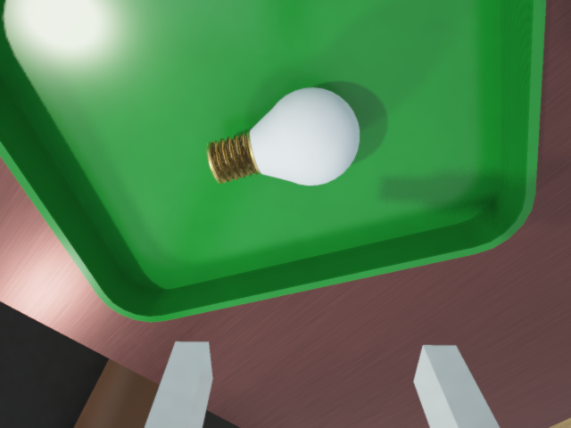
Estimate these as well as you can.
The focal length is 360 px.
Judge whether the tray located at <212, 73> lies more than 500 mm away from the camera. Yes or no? No.
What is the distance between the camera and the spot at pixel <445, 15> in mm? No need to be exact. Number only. 198
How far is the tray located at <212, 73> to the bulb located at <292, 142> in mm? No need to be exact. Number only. 73
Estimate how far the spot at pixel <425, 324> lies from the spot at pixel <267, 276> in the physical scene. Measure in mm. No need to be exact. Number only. 150
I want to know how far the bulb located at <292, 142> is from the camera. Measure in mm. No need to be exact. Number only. 181
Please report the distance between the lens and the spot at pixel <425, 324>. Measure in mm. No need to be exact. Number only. 315
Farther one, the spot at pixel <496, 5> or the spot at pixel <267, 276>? spot at pixel <267, 276>
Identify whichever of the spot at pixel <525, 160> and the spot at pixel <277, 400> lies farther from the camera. spot at pixel <277, 400>
